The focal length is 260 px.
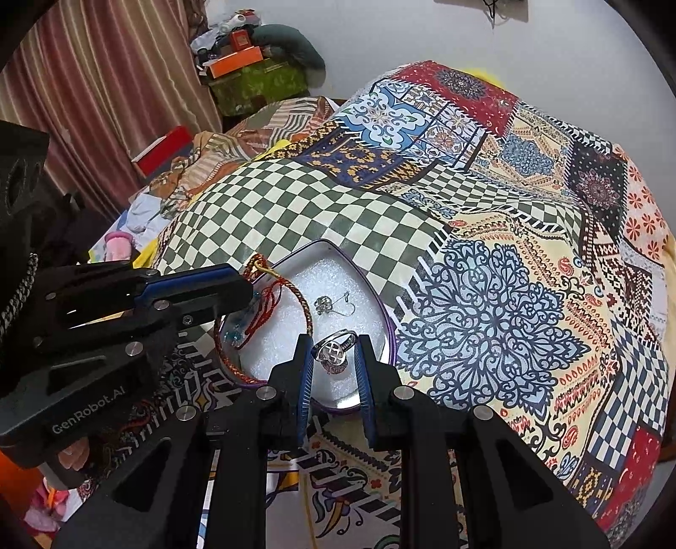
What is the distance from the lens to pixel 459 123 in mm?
337

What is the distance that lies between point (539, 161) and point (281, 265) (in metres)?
0.47

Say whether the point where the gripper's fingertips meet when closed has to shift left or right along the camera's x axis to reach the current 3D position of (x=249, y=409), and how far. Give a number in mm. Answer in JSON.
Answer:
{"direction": "left", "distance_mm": 25}

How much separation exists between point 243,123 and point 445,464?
1146 mm

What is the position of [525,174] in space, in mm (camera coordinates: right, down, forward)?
(306, -163, 298)

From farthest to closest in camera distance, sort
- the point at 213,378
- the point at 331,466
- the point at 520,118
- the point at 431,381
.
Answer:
the point at 520,118, the point at 213,378, the point at 431,381, the point at 331,466

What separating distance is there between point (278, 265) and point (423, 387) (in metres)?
0.11

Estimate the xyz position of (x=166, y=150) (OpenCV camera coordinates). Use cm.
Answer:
(-68.5, -54.1, 84.9)

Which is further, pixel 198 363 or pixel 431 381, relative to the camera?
pixel 198 363

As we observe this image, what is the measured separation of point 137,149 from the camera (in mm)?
1126

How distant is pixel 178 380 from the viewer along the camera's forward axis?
152 mm

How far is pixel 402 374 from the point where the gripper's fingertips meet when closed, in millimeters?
47

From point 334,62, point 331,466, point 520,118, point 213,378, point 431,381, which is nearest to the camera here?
point 331,466

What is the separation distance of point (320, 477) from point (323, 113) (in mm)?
920

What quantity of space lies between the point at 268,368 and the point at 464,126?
0.44 meters

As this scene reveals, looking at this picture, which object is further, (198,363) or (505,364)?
(198,363)

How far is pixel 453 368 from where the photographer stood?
5.26 inches

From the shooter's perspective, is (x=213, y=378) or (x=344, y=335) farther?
(x=213, y=378)

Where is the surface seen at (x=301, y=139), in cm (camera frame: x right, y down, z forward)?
(-3.5, -17.7, 29.5)

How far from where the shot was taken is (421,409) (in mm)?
68

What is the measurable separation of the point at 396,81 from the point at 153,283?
0.49 m

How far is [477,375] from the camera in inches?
4.94

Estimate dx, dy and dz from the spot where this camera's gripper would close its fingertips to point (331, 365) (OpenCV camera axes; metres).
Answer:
(0.000, 0.005, -0.008)

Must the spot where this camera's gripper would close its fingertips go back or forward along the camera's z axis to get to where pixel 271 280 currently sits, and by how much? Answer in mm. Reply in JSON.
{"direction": "forward", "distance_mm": 28}

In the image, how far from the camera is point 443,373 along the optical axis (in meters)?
0.13

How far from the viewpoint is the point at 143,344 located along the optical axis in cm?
6.9

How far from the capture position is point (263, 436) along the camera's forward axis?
0.208 feet
